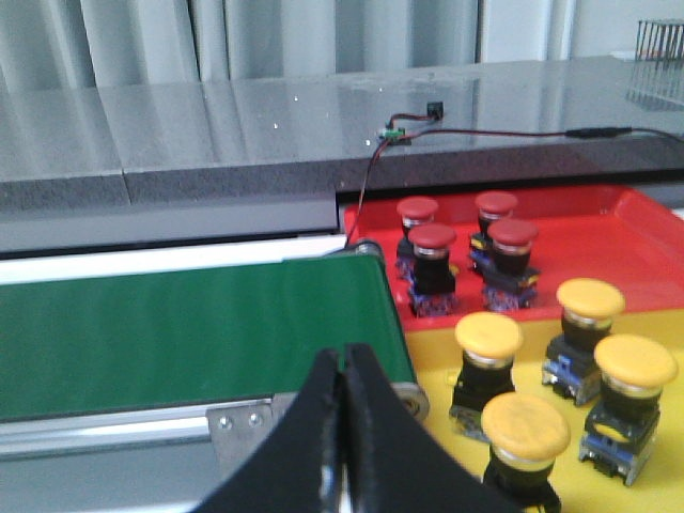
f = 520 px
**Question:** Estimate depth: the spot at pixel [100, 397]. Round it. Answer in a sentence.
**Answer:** It's about 28 cm away.

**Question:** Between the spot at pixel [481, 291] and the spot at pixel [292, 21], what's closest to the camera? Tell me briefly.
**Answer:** Should be the spot at pixel [481, 291].

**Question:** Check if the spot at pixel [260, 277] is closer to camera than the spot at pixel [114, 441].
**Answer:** Nope.

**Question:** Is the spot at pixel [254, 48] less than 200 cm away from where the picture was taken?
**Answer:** Yep.

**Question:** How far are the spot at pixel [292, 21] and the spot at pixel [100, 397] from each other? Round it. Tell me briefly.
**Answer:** Close to 99 cm.

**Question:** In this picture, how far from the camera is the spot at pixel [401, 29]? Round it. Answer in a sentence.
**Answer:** The spot at pixel [401, 29] sits about 112 cm away.

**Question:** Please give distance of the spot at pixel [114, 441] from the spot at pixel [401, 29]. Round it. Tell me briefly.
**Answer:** 104 cm or so.

